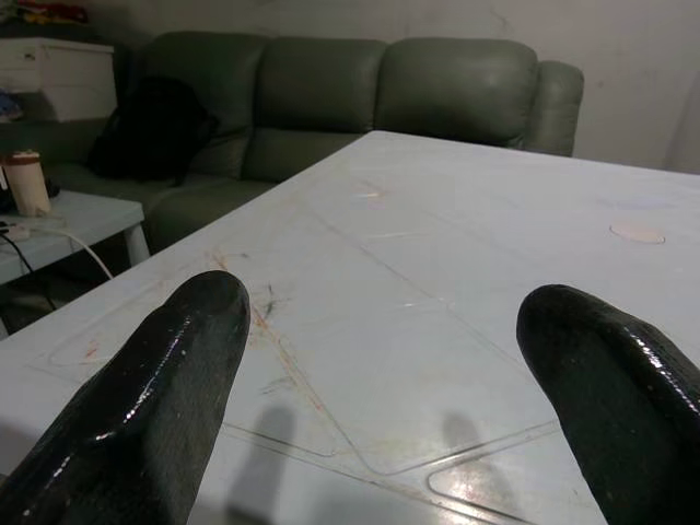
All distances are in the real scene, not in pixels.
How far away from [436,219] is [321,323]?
0.23 m

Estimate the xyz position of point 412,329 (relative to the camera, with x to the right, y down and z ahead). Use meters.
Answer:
(0.038, 0.045, 0.279)

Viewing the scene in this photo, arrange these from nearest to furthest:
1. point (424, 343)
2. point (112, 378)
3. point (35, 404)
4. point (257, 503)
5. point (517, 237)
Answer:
point (112, 378), point (257, 503), point (35, 404), point (424, 343), point (517, 237)

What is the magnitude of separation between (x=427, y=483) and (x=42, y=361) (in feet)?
0.66

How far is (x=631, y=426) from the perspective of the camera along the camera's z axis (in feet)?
0.22

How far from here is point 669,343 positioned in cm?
7.2

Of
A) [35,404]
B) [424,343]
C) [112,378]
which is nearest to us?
[112,378]

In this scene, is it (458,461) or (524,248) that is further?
(524,248)

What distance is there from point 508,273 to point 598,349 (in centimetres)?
29.6

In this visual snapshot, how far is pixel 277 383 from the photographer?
0.744ft

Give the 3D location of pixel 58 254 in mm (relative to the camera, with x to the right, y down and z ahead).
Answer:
(-644, -7, 974)

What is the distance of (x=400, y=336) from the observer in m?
0.27

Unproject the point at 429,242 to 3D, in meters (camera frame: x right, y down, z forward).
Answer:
(0.070, -0.014, 0.409)

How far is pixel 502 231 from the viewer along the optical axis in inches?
17.51

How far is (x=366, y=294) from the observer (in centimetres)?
31.4

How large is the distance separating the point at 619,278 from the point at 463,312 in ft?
0.52

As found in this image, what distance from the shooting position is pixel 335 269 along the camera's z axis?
0.35 m

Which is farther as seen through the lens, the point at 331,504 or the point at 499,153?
the point at 499,153

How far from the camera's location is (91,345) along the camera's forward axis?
244mm

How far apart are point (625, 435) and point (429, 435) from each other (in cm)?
14.4

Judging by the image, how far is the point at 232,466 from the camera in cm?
18.1

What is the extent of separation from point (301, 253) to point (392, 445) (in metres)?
0.20

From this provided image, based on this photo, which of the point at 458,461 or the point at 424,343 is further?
the point at 424,343
